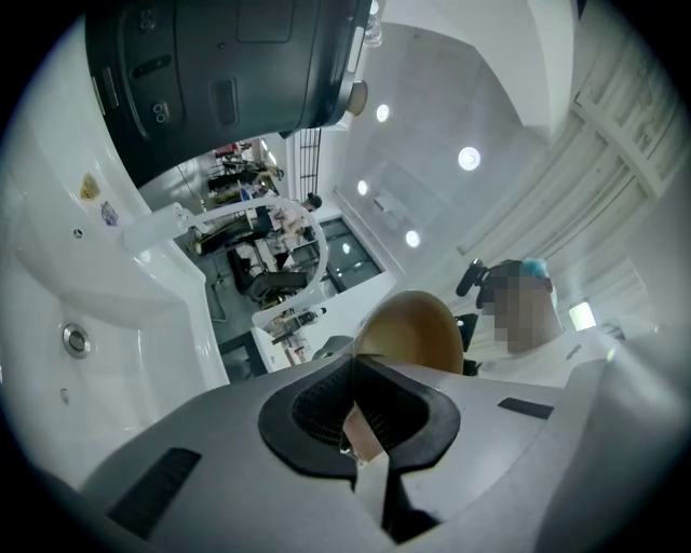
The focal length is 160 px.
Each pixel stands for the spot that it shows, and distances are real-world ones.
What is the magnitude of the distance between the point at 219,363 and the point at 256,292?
1.177 metres

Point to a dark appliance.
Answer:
[221,65]

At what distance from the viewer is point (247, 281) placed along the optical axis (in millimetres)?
1258

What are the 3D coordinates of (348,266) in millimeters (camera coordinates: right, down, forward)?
(-65, -315, 5985)

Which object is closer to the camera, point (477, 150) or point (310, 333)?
point (477, 150)

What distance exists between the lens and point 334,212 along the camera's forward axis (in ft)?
22.076

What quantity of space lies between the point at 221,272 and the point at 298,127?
198.1 cm

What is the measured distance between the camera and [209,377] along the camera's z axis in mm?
256

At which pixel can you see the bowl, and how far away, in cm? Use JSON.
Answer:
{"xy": [416, 333], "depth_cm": 14.4}

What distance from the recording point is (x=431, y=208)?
3.794 metres

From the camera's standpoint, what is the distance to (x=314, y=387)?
0.221ft

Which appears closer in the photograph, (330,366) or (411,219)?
(330,366)

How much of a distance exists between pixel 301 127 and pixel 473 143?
13.101ft

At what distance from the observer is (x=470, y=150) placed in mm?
2488

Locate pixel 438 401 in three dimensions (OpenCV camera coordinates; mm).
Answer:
(35, 50, 51)

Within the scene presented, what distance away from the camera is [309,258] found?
19.064 feet

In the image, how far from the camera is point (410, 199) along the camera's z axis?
419.1 cm

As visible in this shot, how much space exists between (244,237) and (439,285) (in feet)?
8.087

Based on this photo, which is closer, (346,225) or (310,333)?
(310,333)
